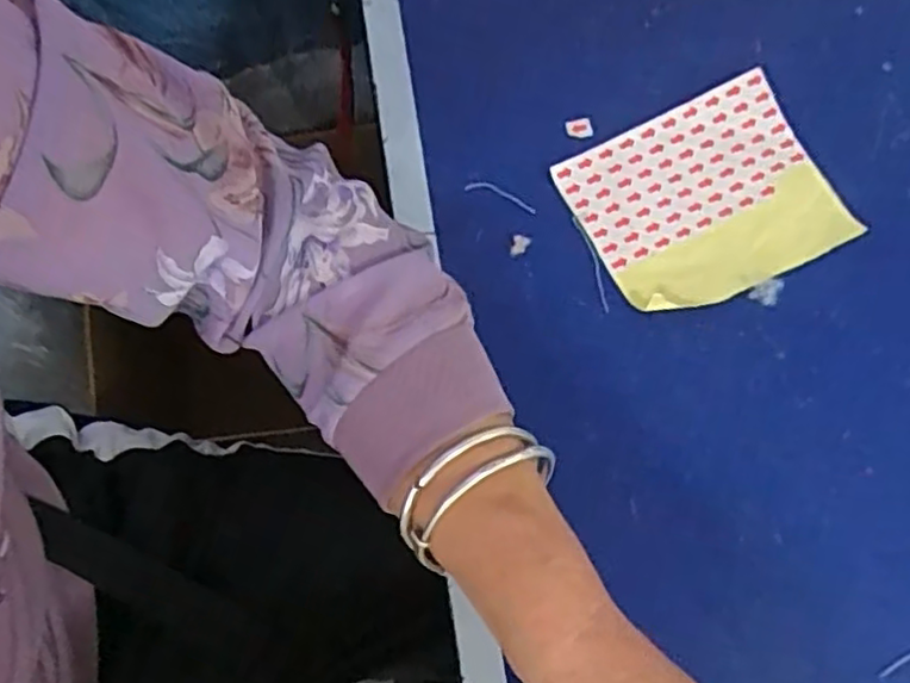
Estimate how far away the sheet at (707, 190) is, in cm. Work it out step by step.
Edges: (595, 255), (806, 150)
Actual size ≈ 11.8 cm
Apparent size = √((806 − 595)² + (255 − 150)²) = 236 px
Focal length ≈ 770 px
Depth = focal length × actual size ÷ apparent size = 770 × 11.8 ÷ 236 = 38.5 cm
